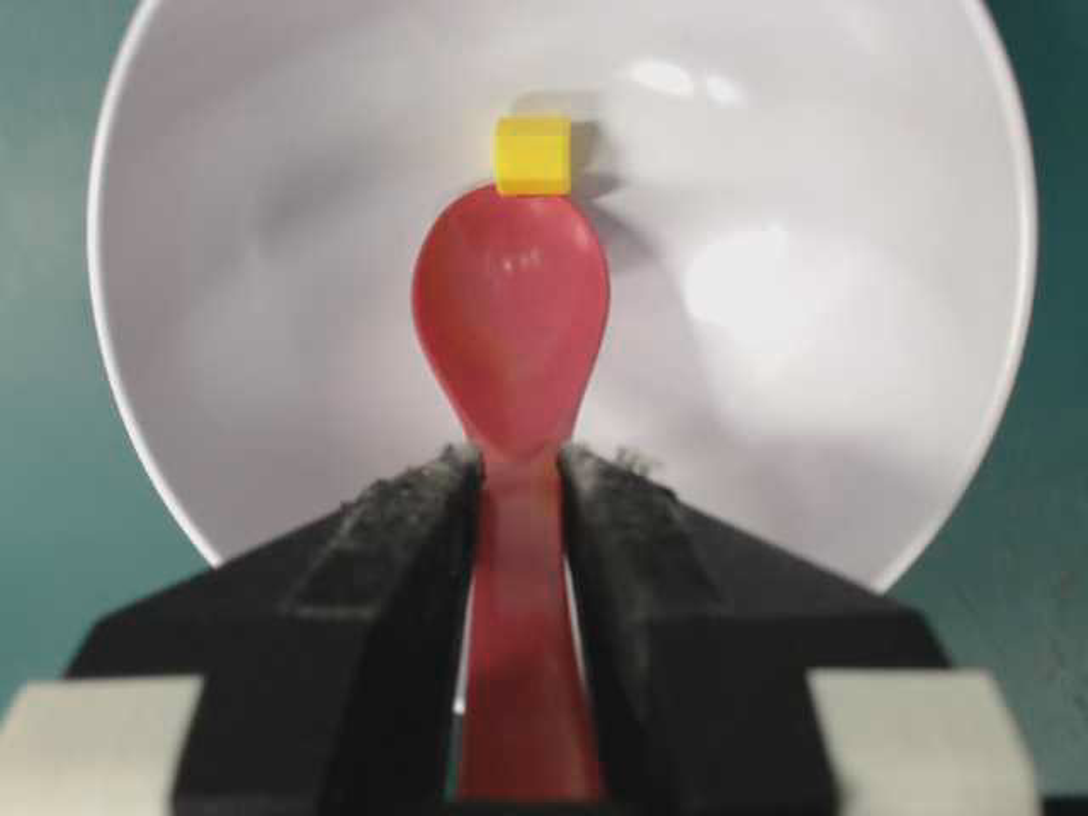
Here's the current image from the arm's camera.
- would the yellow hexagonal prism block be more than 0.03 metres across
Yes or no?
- No.
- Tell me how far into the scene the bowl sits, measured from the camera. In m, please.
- 0.197 metres or so.
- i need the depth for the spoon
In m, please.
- Estimated at 0.186 metres.
